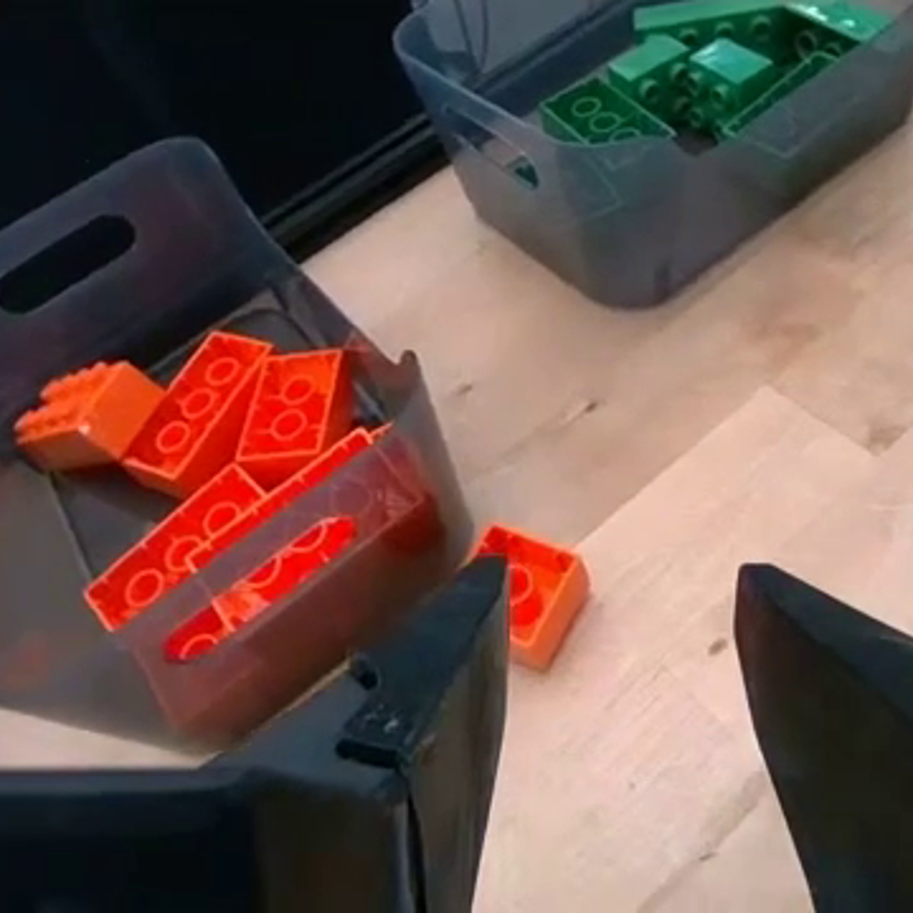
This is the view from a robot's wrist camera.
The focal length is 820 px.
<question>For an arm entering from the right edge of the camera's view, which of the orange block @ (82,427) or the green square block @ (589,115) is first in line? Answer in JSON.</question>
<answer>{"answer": "the green square block"}</answer>
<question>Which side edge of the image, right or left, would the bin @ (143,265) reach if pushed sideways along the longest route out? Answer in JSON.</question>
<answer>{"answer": "right"}</answer>
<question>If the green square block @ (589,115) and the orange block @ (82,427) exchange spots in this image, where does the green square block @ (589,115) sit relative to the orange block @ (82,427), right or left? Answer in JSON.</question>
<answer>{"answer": "left"}</answer>
